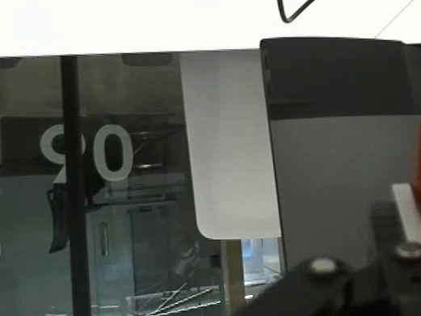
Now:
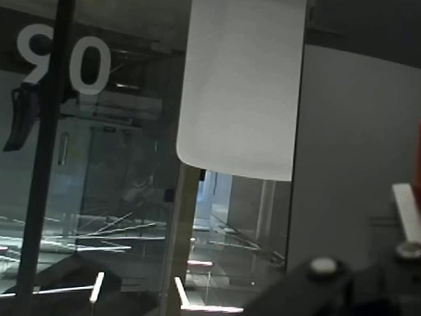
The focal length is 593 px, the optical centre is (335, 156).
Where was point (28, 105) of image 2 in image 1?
[63, 204]
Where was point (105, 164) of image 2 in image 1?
[148, 243]
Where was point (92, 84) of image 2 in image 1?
[119, 170]
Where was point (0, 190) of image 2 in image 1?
[54, 291]
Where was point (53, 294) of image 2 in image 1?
out of view
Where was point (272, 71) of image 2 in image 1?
hidden
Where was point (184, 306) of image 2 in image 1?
out of view
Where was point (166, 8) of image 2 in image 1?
[172, 81]
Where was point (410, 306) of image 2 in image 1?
on the gripper
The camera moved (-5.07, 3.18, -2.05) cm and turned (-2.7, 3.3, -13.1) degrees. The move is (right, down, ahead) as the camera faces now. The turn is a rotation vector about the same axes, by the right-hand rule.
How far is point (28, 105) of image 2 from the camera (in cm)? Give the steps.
In image 1: (63, 204)
Lens distortion: small
With the camera's turn undone = (63, 204) rotated by (2.7, -3.3, 13.1) degrees = (20, 109)
Parallax in x = 20 - 28 = -8 px, too small to triangulate
Estimated depth ≈ 452.6 cm
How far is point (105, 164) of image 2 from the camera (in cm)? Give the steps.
In image 1: (148, 243)
Lens distortion: small
With the camera's turn undone = (148, 243) rotated by (2.7, -3.3, 13.1) degrees = (99, 167)
Parallax in x = 99 - 105 = -6 px, too small to triangulate
Estimated depth ≈ 495.9 cm
